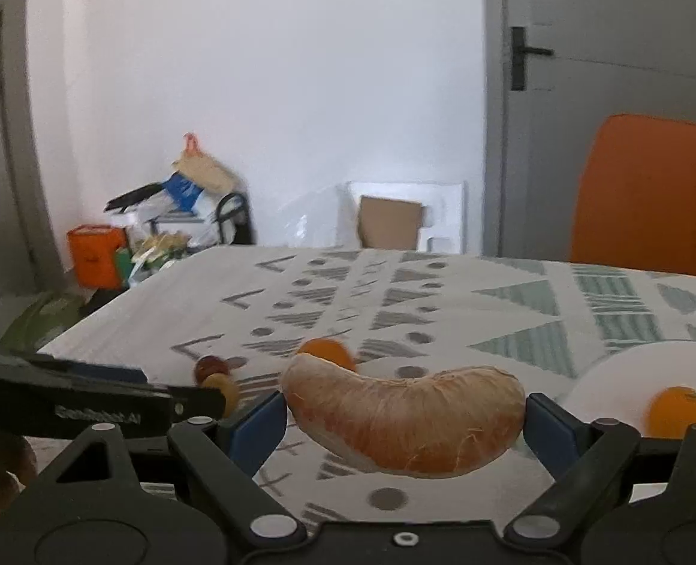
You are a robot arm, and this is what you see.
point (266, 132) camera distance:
1.8 m.
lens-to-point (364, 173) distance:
1.7 m.
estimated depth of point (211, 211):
1.8 m.
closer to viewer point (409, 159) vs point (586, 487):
Point (586, 487).
